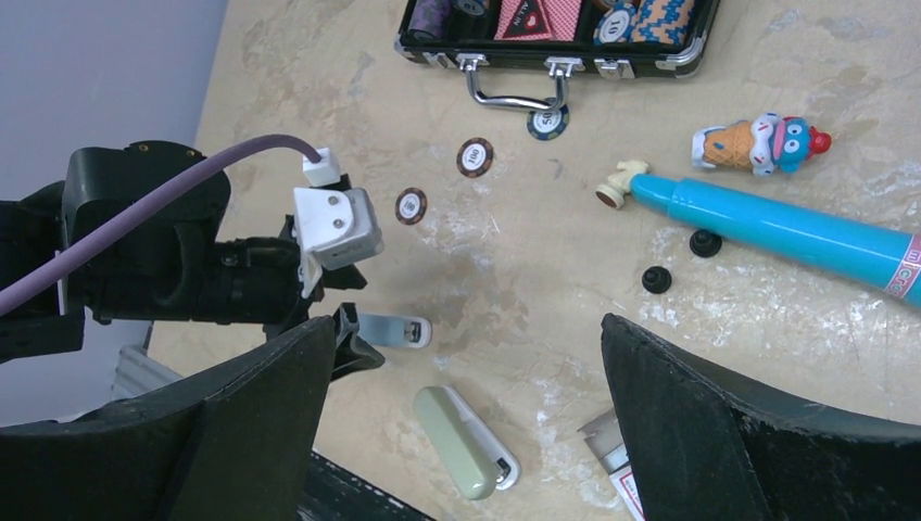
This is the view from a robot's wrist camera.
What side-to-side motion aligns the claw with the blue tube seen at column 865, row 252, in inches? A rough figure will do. 9 in right
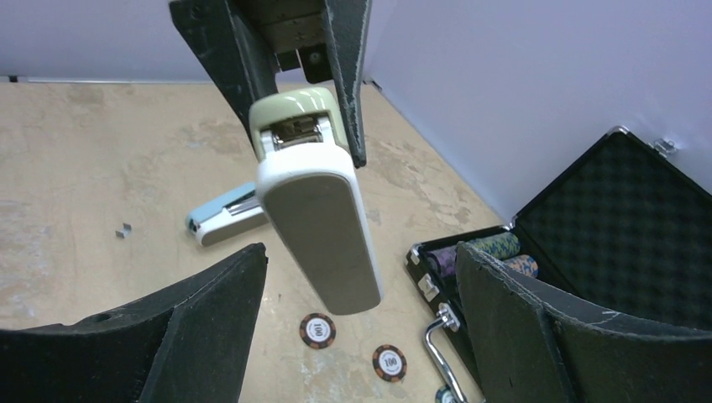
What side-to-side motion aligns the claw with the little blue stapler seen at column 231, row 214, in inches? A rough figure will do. 6 in left
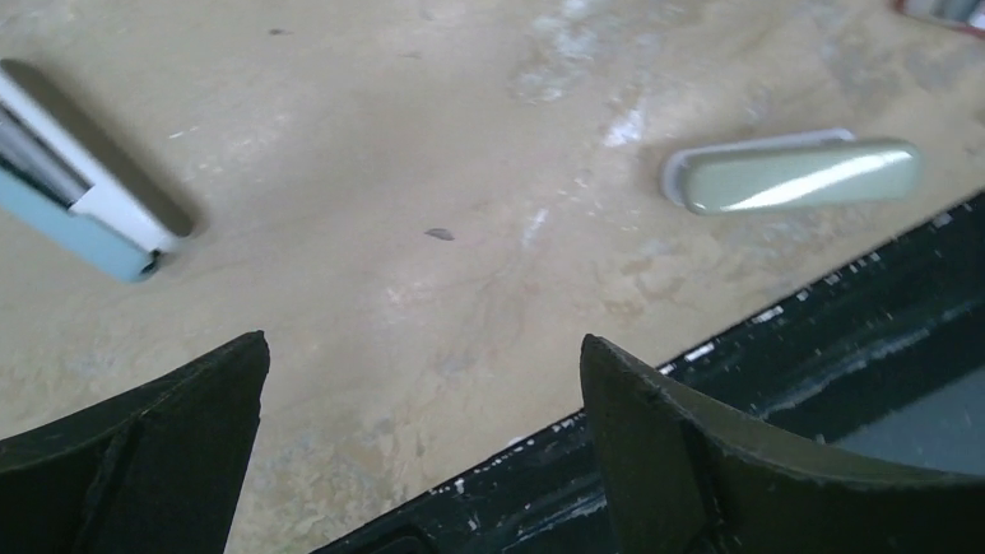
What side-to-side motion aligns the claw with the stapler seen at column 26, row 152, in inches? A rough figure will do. 7 in left
